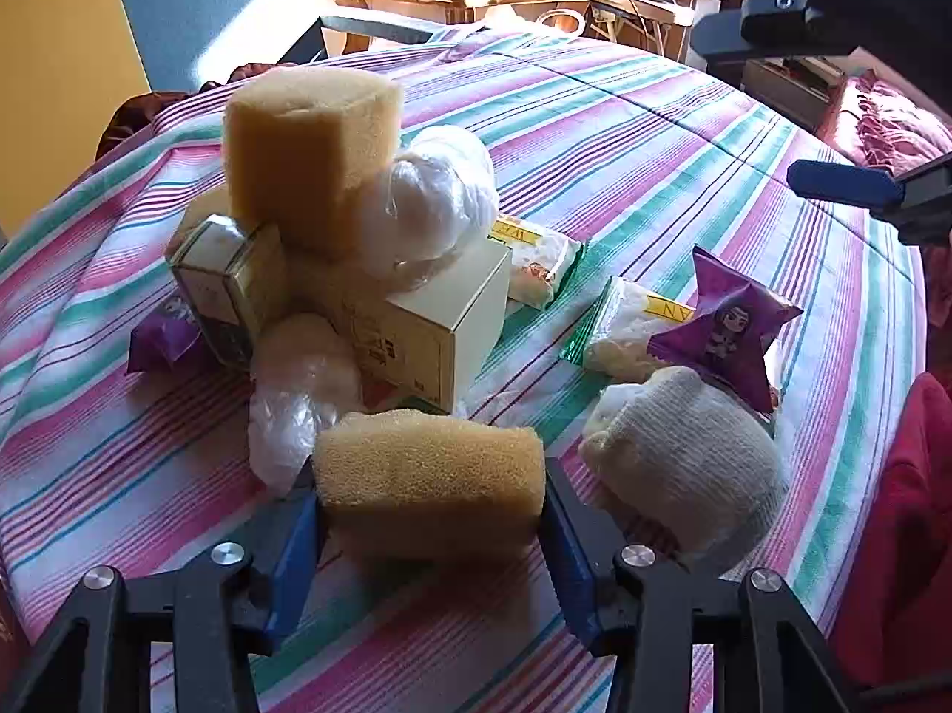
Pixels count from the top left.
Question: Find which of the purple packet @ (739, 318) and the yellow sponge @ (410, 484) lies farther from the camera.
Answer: The purple packet.

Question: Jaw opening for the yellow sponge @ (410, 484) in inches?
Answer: 2.1 inches.

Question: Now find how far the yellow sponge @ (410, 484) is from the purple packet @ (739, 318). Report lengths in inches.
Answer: 5.1 inches.

